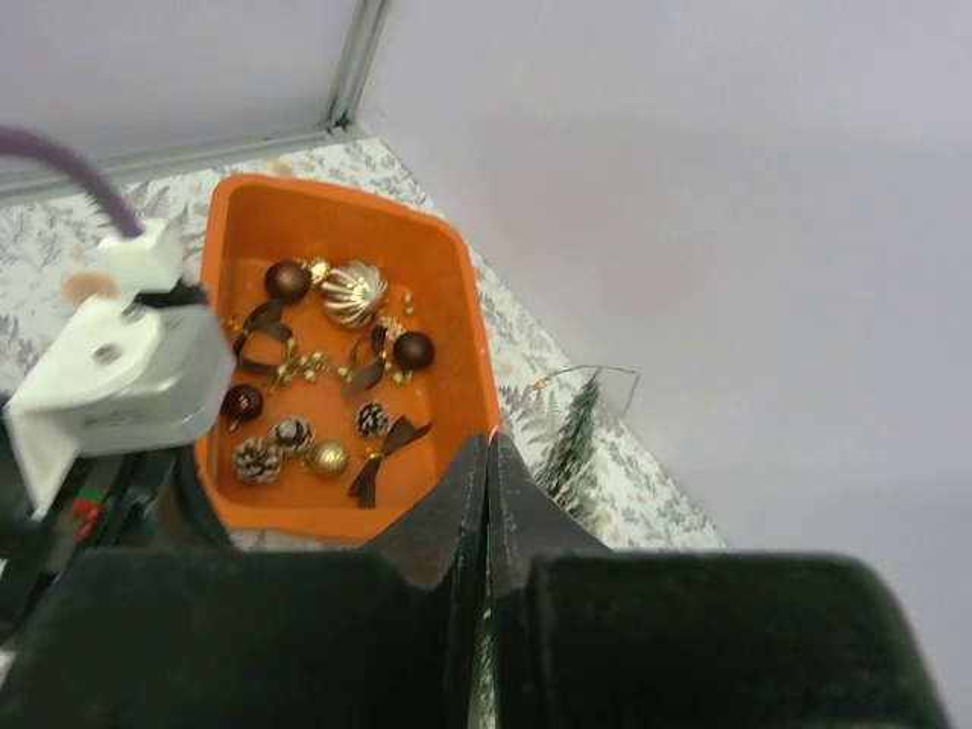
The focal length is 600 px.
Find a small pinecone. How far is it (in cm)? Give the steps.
Position in the image: (254, 456)
Edges: (255, 438), (255, 482)
Apparent size = 482 - 438 = 44 px
Actual size: about 3.9 cm
Depth = focal length * actual size / apparent size = 600 * 3.9 / 44 = 53.2 cm
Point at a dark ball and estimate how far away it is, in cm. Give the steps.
Position in the image: (289, 280)
Edges: (265, 282), (310, 282)
Apparent size = 310 - 265 = 45 px
Actual size: about 4.8 cm
Depth = focal length * actual size / apparent size = 600 * 4.8 / 45 = 64.0 cm
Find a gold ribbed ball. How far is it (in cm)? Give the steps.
Position in the image: (325, 459)
Edges: (306, 459), (348, 459)
Apparent size = 348 - 306 = 42 px
Actual size: about 4.0 cm
Depth = focal length * actual size / apparent size = 600 * 4.0 / 42 = 57.1 cm
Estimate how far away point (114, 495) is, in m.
0.20
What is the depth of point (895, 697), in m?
0.03
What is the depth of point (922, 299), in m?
0.55
